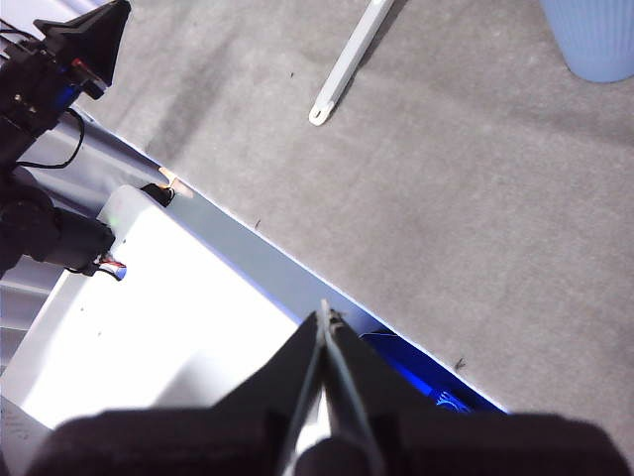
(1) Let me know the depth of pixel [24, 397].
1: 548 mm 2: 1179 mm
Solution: 1: 548 mm
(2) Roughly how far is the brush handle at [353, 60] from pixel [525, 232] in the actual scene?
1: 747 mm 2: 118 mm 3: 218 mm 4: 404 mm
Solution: 3: 218 mm
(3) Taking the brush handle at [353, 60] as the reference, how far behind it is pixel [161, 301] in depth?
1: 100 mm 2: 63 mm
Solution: 2: 63 mm
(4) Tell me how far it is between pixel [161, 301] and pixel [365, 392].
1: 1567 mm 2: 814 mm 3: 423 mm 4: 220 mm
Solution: 3: 423 mm
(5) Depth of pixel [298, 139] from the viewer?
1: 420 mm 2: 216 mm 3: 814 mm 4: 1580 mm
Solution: 1: 420 mm
